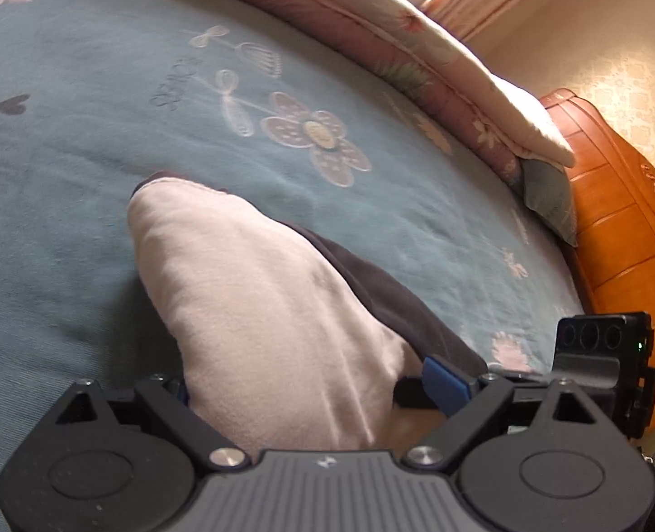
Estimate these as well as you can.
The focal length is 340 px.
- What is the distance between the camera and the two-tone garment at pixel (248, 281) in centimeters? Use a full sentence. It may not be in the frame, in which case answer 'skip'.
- In camera coordinates, the two-tone garment at pixel (248, 281) has a depth of 12.5 cm.
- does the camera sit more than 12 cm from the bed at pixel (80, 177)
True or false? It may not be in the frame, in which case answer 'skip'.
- True
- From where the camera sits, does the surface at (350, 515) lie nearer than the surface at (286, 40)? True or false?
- True
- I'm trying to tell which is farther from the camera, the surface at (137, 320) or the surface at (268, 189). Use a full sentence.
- Between the surface at (268, 189) and the surface at (137, 320), the one that lies farther from the camera is the surface at (268, 189).
